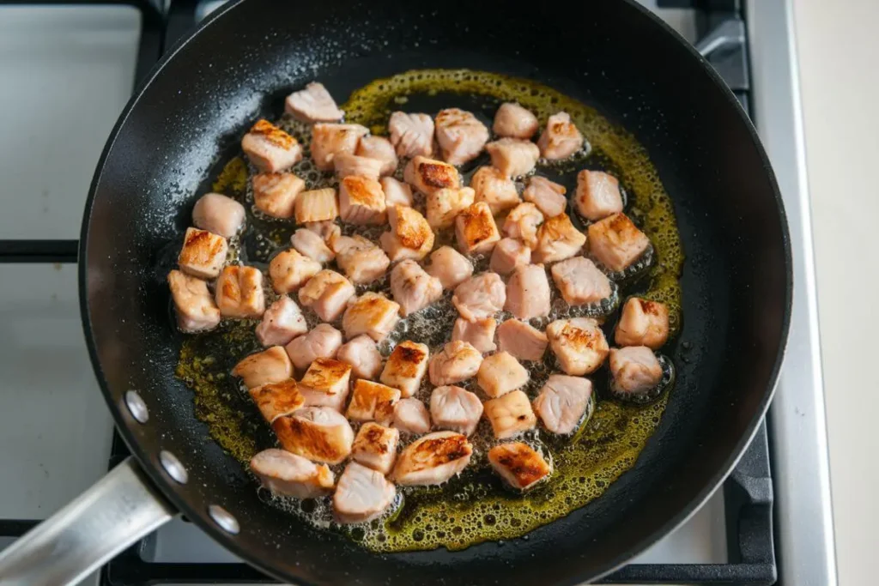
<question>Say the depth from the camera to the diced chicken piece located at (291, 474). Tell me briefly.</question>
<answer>Looks like 51.5 cm.</answer>
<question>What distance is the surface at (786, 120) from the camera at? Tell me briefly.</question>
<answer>Roughly 58.1 cm from the viewpoint.</answer>
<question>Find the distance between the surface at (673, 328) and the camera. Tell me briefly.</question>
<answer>Around 57.0 cm.</answer>
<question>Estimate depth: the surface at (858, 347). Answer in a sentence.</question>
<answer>The camera is 57.0 cm from the surface at (858, 347).</answer>
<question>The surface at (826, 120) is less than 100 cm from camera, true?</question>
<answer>yes</answer>
